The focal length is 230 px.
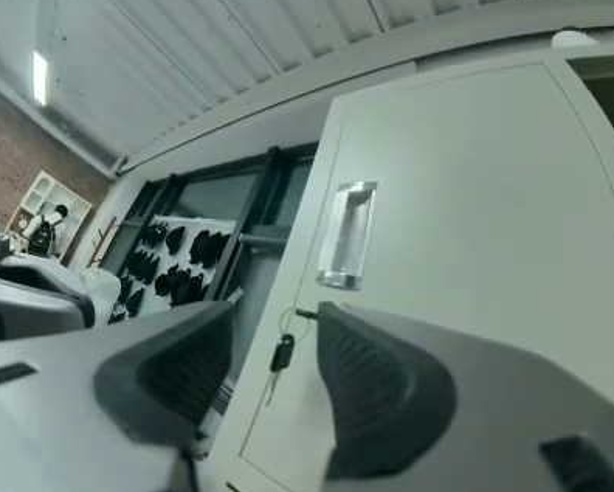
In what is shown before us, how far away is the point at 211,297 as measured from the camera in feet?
4.109

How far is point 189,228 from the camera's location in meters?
1.874

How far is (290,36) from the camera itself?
100.9 cm

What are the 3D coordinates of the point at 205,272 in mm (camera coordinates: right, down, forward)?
(-679, 200, 1523)

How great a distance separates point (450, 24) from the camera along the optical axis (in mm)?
687

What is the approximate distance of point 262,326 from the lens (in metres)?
0.220

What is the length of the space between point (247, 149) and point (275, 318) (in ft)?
5.829

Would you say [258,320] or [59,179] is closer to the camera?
[258,320]

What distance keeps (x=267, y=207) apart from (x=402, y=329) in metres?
1.504

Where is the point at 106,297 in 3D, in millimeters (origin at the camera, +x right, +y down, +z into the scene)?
(-1159, 373, 1123)

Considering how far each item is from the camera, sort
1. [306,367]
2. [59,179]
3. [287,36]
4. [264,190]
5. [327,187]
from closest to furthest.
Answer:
[306,367] < [327,187] < [287,36] < [264,190] < [59,179]

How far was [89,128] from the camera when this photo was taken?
2.514 metres

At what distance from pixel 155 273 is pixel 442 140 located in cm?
224.9

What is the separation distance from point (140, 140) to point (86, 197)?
1709 millimetres

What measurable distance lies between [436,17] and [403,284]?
1.355 meters

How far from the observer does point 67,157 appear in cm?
257.0

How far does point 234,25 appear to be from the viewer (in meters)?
0.962

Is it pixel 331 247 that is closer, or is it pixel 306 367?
pixel 306 367

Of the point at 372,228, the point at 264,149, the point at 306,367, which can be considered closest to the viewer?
the point at 306,367

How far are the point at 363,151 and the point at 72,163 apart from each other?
486.6 cm

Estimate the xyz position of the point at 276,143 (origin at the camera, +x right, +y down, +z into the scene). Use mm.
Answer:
(-209, -733, 1564)

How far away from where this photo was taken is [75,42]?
1011 millimetres
